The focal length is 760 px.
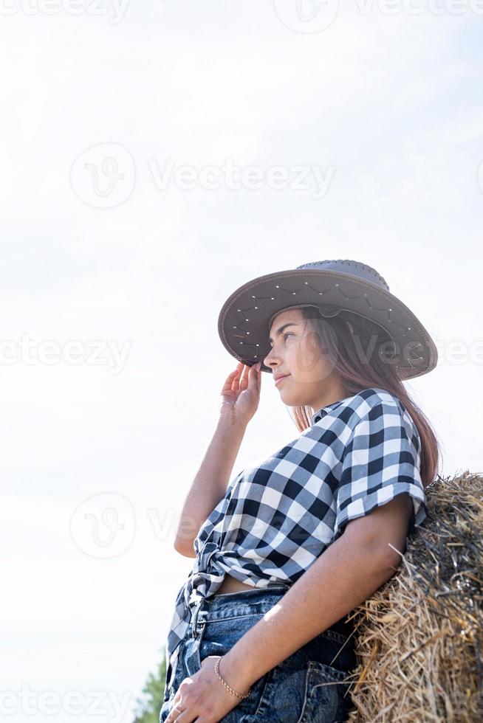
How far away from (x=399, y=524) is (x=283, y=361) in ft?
3.63

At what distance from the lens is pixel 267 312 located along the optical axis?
367cm

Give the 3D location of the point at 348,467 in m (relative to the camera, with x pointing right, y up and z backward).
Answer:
(0.37, -0.37, -2.64)

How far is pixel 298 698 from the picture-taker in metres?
2.45

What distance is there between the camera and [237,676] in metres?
2.42

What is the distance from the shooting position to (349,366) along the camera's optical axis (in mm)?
3236

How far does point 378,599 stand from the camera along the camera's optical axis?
97.0 inches

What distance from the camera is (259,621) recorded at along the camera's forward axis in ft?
8.12

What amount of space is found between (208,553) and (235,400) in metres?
1.33

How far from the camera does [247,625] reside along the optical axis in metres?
2.58

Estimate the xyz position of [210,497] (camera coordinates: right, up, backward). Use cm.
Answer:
(-15, -63, -352)

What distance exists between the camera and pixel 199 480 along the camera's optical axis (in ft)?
11.8

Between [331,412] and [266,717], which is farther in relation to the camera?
[331,412]

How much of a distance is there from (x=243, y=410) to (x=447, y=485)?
1387 mm

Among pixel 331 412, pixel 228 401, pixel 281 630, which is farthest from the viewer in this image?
pixel 228 401

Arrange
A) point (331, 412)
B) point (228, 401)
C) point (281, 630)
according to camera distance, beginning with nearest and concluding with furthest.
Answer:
1. point (281, 630)
2. point (331, 412)
3. point (228, 401)

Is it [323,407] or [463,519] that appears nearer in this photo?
[463,519]

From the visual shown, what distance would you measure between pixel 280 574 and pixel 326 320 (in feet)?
4.01

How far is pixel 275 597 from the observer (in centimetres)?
260

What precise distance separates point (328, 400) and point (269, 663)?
123 centimetres

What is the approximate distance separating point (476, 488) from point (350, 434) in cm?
48

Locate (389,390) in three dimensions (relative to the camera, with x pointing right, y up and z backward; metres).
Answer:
(0.61, -0.12, -3.14)
